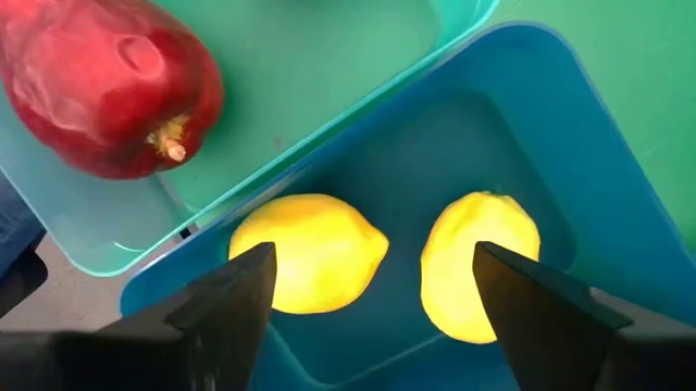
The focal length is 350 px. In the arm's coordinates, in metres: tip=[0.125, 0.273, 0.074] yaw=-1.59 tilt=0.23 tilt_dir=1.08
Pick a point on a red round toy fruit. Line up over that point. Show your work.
Red round toy fruit: at (112, 79)
Where the gripper would land: (401, 194)
Offset right in the picture ≈ -0.097 m
Offset up in the picture ≈ 0.053 m
Picture right, in the arm's axes = (cos(yaw), sin(yaw)) = (cos(-1.59), sin(-1.59)) = (-0.019, -1.000)
Picture up, in the arm's axes = (-sin(yaw), cos(yaw)) = (1.000, -0.019)
Move = offset right × picture right + offset up × picture up = -0.097 × (-0.019, -1.000) + 0.053 × (1.000, -0.019) = (0.055, 0.096) m
Target = tip + move = (0.125, 0.273) + (0.055, 0.096) = (0.180, 0.369) m
Distance to move = √(0.055² + 0.096²) = 0.111 m
Lined up already (within 0.02 m)? 0.111 ≥ 0.02, so no
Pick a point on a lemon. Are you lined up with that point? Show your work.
Lemon: at (330, 244)
Where the gripper would land: (401, 194)
Offset right in the picture ≈ -0.025 m
Offset up in the picture ≈ -0.010 m
Picture right, in the arm's axes = (cos(yaw), sin(yaw)) = (cos(-1.59), sin(-1.59)) = (-0.019, -1.000)
Picture up, in the arm's axes = (-sin(yaw), cos(yaw)) = (1.000, -0.019)
Move = offset right × picture right + offset up × picture up = -0.025 × (-0.019, -1.000) + (-0.010) × (1.000, -0.019) = (-0.010, 0.025) m
Target = tip + move = (0.125, 0.273) + (-0.010, 0.025) = (0.115, 0.298) m
Distance to move = √((-0.010)² + 0.025²) = 0.027 m
Lined up (within 0.02 m)? 0.027 ≥ 0.02, so no
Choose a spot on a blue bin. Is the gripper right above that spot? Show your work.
Blue bin: at (498, 126)
Where the gripper would land: (401, 194)
Offset right in the picture ≈ 0.045 m
Offset up in the picture ≈ 0.035 m
Picture right, in the arm's axes = (cos(yaw), sin(yaw)) = (cos(-1.59), sin(-1.59)) = (-0.019, -1.000)
Picture up, in the arm's axes = (-sin(yaw), cos(yaw)) = (1.000, -0.019)
Move = offset right × picture right + offset up × picture up = 0.045 × (-0.019, -1.000) + 0.035 × (1.000, -0.019) = (0.034, -0.046) m
Target = tip + move = (0.125, 0.273) + (0.034, -0.046) = (0.159, 0.227) m
Distance to move = √(0.034² + (-0.046)²) = 0.057 m
Lined up (within 0.02 m)? 0.057 ≥ 0.02, so no
